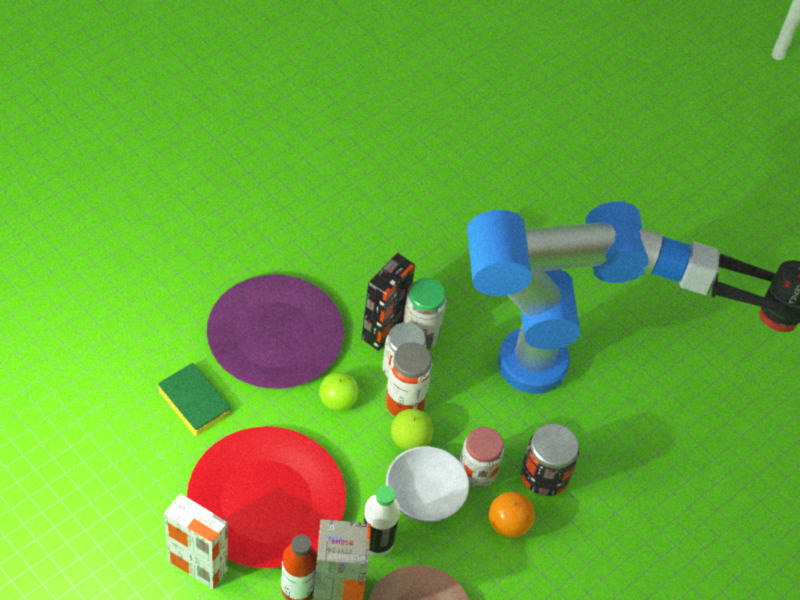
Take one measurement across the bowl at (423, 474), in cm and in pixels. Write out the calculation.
True span ~ 13.1 cm
Edge pixels: (410, 449), (447, 517)
Span in the image = sqrt((447 - 410)**2 + (517 - 449)**2) = 77 px
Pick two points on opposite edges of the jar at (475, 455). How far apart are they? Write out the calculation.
True span ~ 6.5 cm
Edge pixels: (462, 452), (500, 461)
Span in the image = sqrt((500 - 462)**2 + (461 - 452)**2) = 39 px
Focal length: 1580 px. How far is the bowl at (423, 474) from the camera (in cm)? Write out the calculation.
Distance = focal length * true span / span in the image = 1580 * 13.1 / 77 = 268.8 cm
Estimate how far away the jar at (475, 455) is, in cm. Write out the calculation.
Distance = focal length * true span / span in the image = 1580 * 6.5 / 39 = 263.3 cm
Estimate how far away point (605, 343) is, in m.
2.900
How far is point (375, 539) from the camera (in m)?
2.568
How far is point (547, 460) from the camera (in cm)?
262.3
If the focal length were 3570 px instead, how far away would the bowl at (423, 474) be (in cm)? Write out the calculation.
Distance = focal length * true span / span in the image = 3570 * 13.1 / 77 = 607.4 cm
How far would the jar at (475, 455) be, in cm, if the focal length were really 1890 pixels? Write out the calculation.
Distance = focal length * true span / span in the image = 1890 * 6.5 / 39 = 315.0 cm
